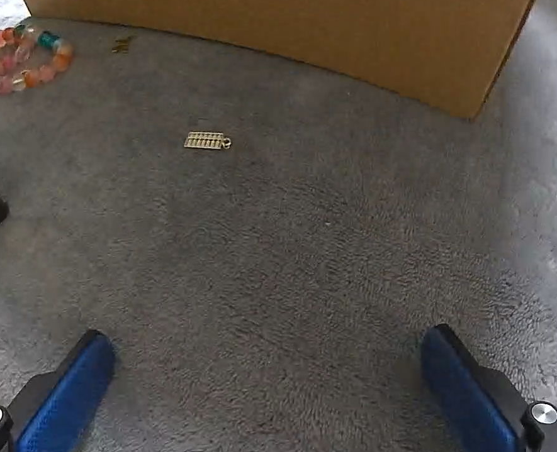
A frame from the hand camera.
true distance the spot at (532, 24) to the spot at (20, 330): 32.8 cm
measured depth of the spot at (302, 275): 12.4 cm
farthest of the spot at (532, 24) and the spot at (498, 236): the spot at (532, 24)
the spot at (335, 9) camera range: 12.9 cm
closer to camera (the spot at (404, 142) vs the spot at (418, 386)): the spot at (418, 386)
